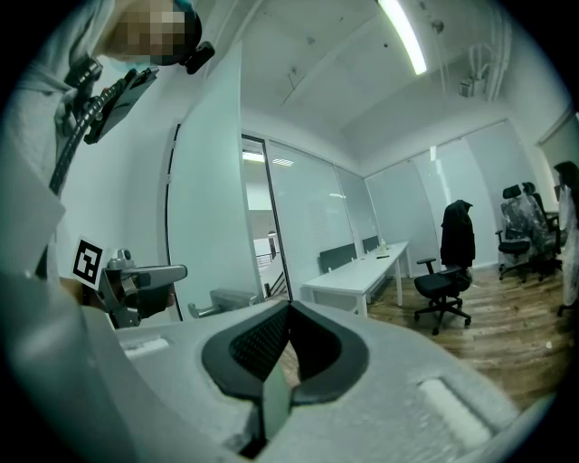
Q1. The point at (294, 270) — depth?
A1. 120.5 cm.

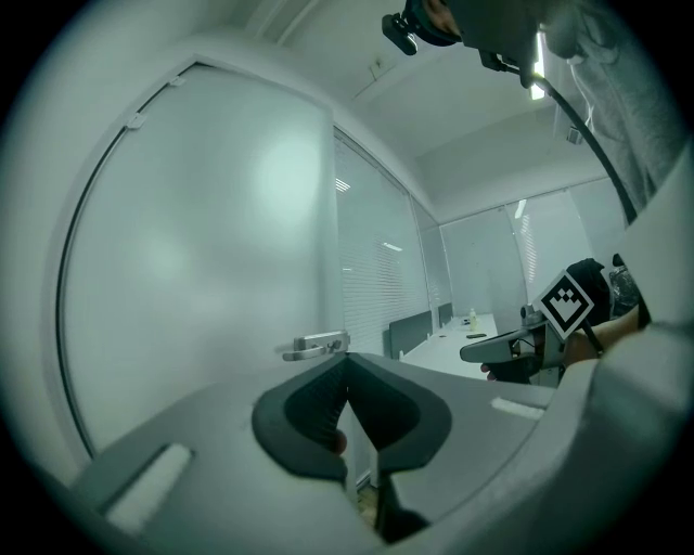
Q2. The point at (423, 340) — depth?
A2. 115.4 cm.

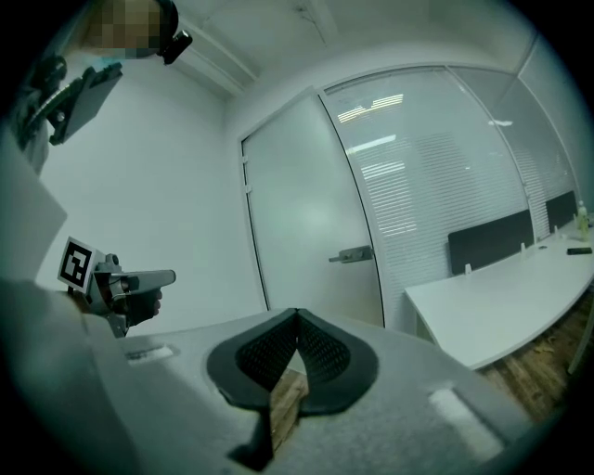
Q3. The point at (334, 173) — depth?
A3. 82.6 cm.

